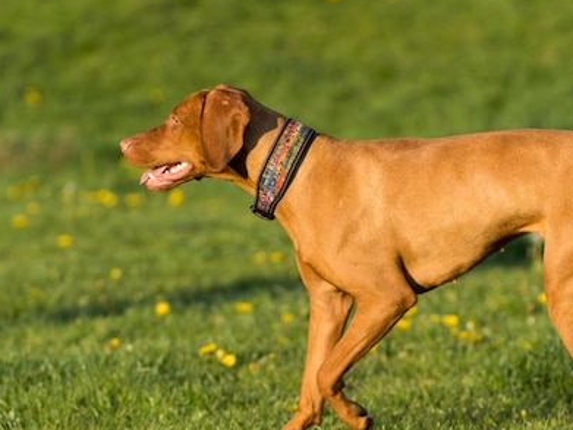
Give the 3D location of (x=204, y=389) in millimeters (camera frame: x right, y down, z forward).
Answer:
(-412, 876, 12673)

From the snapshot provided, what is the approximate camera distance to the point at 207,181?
29.3 m

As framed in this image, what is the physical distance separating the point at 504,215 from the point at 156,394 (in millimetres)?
2447

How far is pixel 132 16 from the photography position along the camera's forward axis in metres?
39.8

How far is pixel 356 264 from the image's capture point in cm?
1088

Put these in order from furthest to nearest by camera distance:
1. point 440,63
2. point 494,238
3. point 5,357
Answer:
point 440,63
point 5,357
point 494,238

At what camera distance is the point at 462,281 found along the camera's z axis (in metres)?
18.8

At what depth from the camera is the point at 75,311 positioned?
1678 centimetres

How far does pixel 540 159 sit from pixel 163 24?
95.8ft

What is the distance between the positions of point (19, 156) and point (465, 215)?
1947 cm

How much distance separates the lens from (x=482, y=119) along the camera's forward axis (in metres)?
32.7

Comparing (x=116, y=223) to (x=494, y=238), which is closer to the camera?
(x=494, y=238)

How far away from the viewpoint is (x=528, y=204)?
35.0ft

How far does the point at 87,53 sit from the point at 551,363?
83.6 ft

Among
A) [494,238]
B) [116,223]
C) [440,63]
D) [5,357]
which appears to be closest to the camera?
[494,238]

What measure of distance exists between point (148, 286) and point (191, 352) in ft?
14.0

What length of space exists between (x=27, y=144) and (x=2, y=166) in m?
0.90

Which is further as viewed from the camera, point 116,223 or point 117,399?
point 116,223

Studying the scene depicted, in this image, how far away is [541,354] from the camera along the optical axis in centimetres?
1336

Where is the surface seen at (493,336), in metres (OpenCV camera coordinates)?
(1.20, 0.71, 14.65)

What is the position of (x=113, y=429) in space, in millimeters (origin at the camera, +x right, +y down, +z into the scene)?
(-800, 989, 11658)

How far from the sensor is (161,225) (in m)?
23.8

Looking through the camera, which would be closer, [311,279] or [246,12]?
[311,279]
